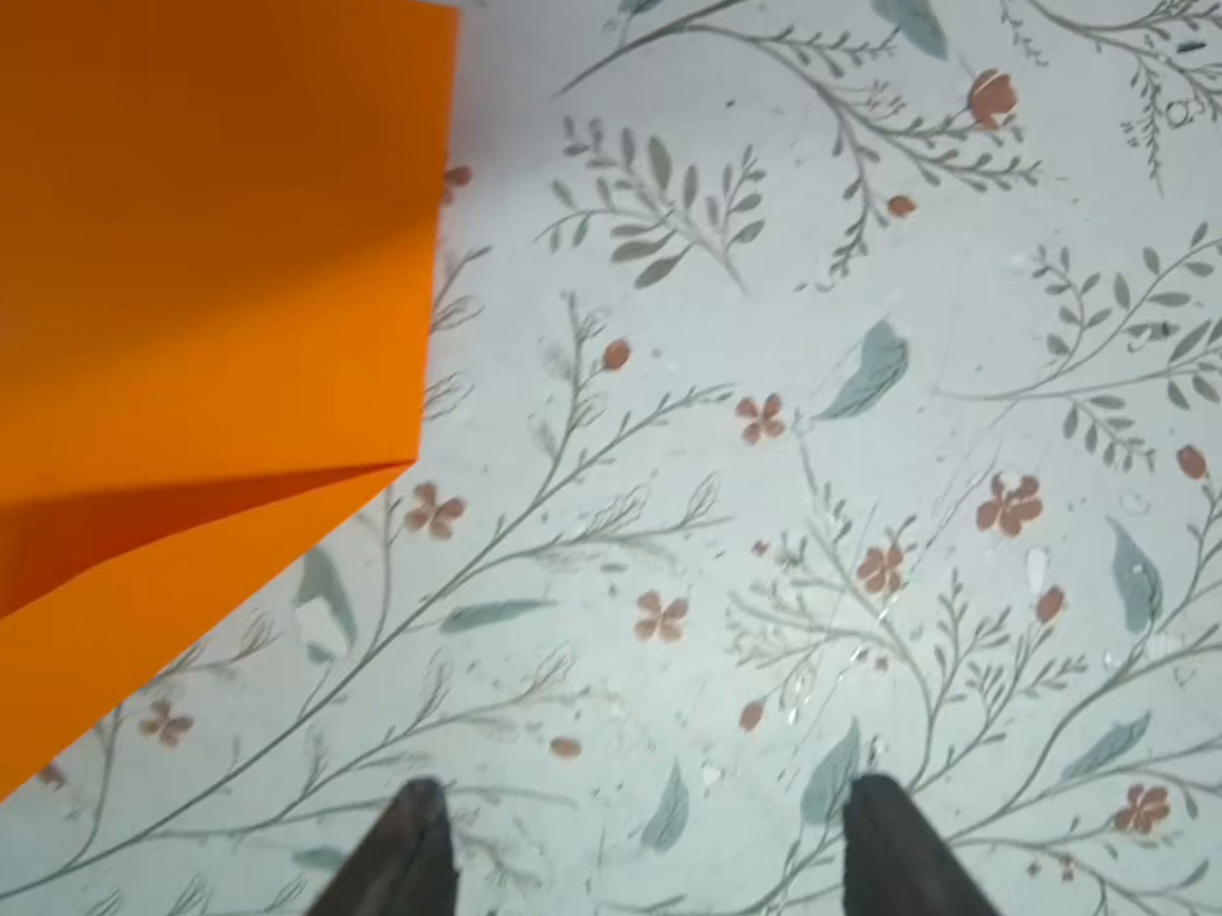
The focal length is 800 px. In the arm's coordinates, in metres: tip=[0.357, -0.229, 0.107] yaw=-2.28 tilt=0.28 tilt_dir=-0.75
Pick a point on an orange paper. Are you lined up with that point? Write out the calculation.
Orange paper: at (137, 138)
Going straight down, the gripper lands at: (643, 499)
Error right in the image ≈ -0.086 m
Error up in the image ≈ 0.077 m
Image right, in the arm's axes = (cos(yaw), sin(yaw)) = (cos(-2.28), sin(-2.28)) = (-0.651, -0.759)
Image up, in the arm's axes = (-sin(yaw), cos(yaw)) = (0.759, -0.651)
Move = error right * image right + error up * image up = -0.086 * (-0.651, -0.759) + 0.077 * (0.759, -0.651) = (0.114, 0.015) m
New position = tip + move = (0.357, -0.229) + (0.114, 0.015) = (0.471, -0.214) m
Length of the move = sqrt(0.114^2 + 0.015^2) = 0.115 m
Lined up (within 0.02 m)? 0.115 >= 0.02, so no
